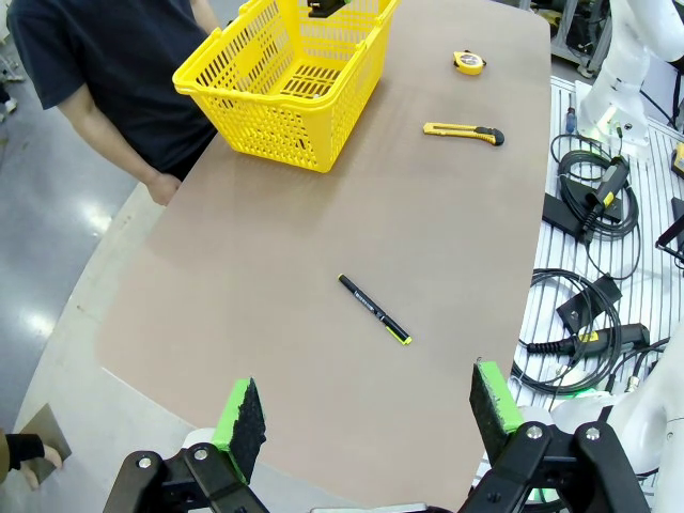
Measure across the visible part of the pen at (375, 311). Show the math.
True size ≈ 13.3 cm
Edges: (338, 277), (410, 343)
Size in pixels = √((410 - 338)² + (343 - 277)²) = 98 px
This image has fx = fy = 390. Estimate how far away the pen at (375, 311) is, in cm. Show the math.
Depth = focal length · true size / size in pixels = 390 · 13.3 / 98 = 52.9 cm
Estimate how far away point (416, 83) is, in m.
0.70
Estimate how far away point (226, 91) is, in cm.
46.1
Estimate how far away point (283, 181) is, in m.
0.62
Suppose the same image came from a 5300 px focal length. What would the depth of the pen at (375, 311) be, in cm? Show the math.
Depth = focal length · true size / size in pixels = 5300 · 13.3 / 98 = 719.3 cm
